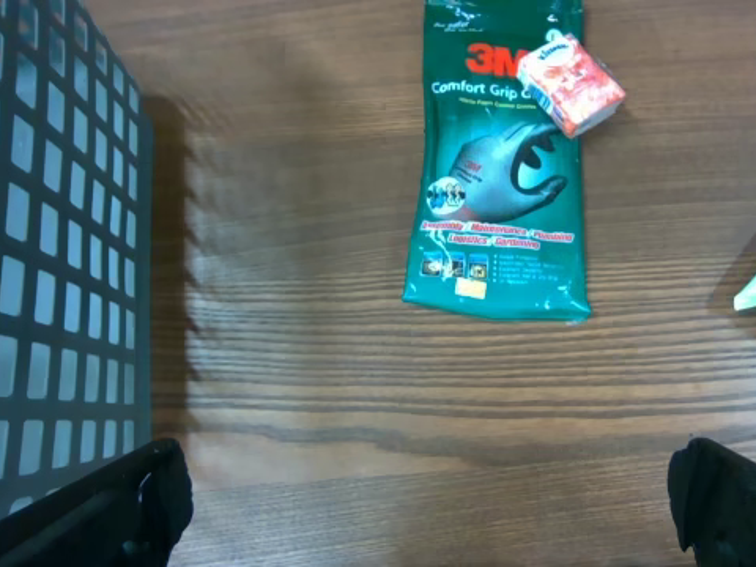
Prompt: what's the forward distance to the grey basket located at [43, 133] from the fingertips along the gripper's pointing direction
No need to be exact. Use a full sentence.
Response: Only counting the approach direction, the grey basket located at [43, 133] is forward of the fingertip plane by 20 cm.

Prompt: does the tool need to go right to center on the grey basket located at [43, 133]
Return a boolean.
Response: false

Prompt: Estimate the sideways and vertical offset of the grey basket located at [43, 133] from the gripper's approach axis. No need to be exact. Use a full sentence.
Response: The in-plane displacement from the gripper axis to the grey basket located at [43, 133] amounts to 21 cm to the left and 3 cm up.

